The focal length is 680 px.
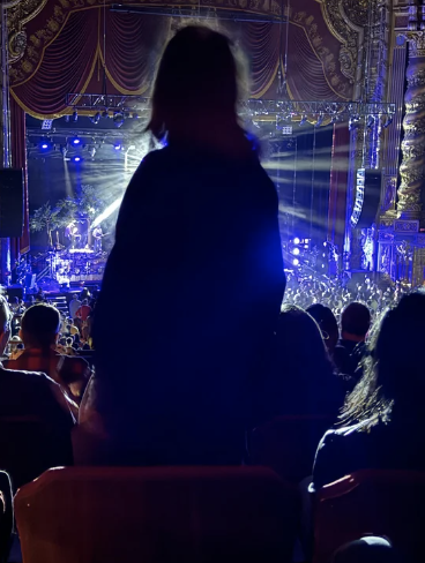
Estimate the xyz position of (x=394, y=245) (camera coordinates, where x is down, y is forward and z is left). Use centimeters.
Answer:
(-59, 1104, -293)

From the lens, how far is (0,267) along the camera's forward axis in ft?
34.6

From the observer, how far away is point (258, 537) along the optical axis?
1449 millimetres

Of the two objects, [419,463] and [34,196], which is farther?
[34,196]

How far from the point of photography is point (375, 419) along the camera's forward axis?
6.34ft

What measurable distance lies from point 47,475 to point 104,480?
0.12m

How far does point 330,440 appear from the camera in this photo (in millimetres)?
1965

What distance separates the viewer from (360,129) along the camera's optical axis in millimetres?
11859

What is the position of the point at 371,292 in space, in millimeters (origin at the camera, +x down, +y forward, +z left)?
(138, 8944, -2070)

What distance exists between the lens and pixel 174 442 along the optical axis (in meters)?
1.61

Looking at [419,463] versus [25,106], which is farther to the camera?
[25,106]

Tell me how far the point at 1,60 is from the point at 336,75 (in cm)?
549

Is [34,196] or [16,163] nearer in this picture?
[16,163]

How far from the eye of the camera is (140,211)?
4.84 feet

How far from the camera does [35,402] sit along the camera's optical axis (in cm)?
231

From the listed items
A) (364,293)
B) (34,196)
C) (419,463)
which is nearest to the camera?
(419,463)

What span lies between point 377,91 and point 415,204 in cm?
204

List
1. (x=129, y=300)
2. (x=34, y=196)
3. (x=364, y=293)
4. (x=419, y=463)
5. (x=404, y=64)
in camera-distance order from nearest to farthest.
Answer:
(x=129, y=300)
(x=419, y=463)
(x=364, y=293)
(x=404, y=64)
(x=34, y=196)

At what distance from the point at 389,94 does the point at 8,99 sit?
603 cm

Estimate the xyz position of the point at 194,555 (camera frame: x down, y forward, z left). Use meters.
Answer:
(0.58, 1.46, 0.04)

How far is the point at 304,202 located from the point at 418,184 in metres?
3.32

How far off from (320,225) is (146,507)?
40.2 feet

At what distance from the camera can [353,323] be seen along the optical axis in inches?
175
